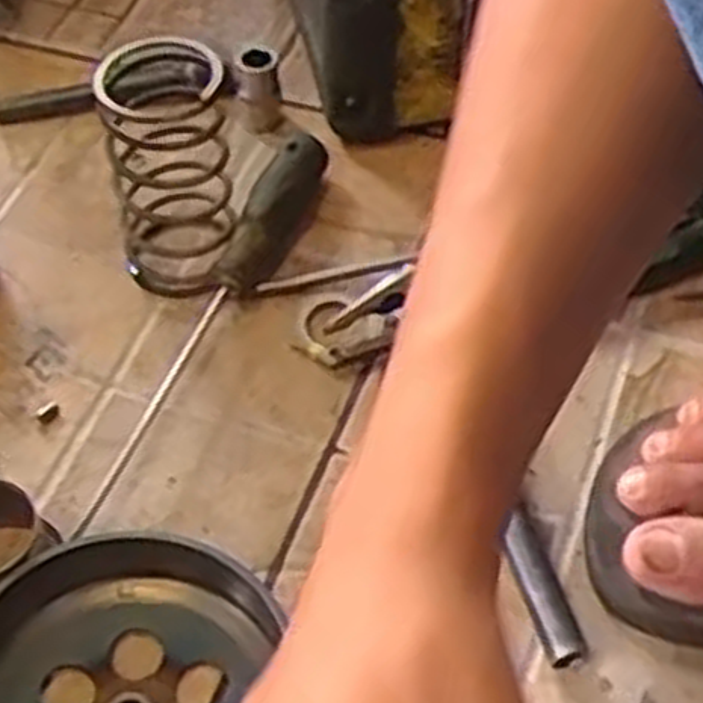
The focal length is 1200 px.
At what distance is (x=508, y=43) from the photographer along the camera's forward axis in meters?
0.343

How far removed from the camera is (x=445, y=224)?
1.115ft

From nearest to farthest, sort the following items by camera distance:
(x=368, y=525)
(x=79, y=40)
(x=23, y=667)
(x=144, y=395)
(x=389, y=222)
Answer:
(x=368, y=525), (x=23, y=667), (x=144, y=395), (x=389, y=222), (x=79, y=40)

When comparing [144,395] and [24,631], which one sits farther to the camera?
[144,395]

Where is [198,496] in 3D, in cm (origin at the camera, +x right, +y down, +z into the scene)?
(-6.1, 5.8, 47.0)

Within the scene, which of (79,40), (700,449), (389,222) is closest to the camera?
(700,449)

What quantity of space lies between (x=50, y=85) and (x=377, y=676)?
1.515ft

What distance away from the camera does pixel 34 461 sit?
0.479 m

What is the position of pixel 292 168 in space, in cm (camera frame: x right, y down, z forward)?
(-2.8, -8.4, 55.8)

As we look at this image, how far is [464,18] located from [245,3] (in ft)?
0.579

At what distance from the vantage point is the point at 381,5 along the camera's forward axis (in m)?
0.539

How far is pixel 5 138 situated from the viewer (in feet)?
1.994

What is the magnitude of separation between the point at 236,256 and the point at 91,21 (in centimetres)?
22.7

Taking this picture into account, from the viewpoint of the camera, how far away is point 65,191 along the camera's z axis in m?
0.589

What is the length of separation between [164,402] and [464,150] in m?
0.191

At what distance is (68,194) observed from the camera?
1.928 feet

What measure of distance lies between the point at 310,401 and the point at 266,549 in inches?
2.91

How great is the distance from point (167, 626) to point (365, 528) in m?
0.166

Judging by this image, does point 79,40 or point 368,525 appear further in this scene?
point 79,40

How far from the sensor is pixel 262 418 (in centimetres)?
49.7

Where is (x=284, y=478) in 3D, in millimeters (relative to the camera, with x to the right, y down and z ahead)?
(-27, 51, 478)

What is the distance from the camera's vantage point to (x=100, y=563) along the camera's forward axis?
419mm

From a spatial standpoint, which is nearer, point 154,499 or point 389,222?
point 154,499
